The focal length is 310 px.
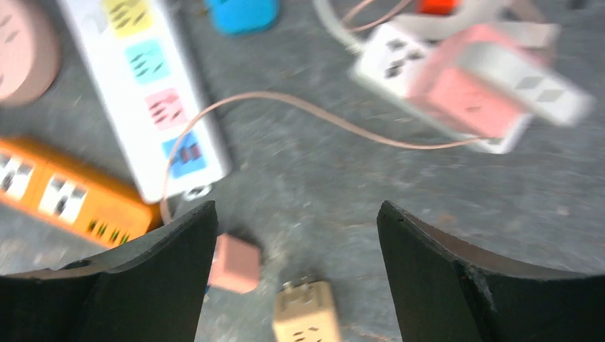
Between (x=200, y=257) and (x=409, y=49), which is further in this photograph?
(x=409, y=49)

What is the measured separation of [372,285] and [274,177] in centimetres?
15.5

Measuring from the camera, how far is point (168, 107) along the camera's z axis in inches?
10.45

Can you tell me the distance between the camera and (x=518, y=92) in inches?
6.18

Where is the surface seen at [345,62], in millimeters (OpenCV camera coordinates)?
(42, -104, 292)

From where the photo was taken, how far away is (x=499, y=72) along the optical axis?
15.8 centimetres

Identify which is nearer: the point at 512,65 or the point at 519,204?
the point at 512,65

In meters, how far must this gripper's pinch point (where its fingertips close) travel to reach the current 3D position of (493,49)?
0.129

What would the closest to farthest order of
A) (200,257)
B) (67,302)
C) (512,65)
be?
(67,302) < (200,257) < (512,65)

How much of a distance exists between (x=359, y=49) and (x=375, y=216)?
0.163 meters

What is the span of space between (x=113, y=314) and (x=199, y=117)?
0.214m

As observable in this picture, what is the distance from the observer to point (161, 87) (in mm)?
263

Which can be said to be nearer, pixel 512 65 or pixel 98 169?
pixel 512 65

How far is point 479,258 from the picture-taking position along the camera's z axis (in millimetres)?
79

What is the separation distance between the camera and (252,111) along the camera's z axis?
29.7cm

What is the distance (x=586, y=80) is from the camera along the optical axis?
299 mm

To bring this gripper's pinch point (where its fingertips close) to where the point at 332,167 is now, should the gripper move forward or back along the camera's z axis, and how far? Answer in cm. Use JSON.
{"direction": "forward", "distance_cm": 15.7}

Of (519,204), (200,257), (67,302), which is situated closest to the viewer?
(67,302)

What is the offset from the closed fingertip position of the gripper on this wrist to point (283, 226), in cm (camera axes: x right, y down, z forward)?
(-1.6, 3.9, 16.6)

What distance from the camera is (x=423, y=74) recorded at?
10.00 inches

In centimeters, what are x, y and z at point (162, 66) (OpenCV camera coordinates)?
(-11.8, -9.0, 26.0)

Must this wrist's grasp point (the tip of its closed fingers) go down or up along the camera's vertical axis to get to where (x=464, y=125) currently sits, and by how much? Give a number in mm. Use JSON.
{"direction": "up", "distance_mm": 51}

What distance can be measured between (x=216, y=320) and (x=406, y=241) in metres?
0.288

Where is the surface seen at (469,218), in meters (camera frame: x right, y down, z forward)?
(0.174, 0.048, 0.318)

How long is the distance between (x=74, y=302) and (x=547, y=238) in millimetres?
407

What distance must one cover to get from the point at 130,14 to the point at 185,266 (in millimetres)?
242

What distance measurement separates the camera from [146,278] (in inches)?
3.16
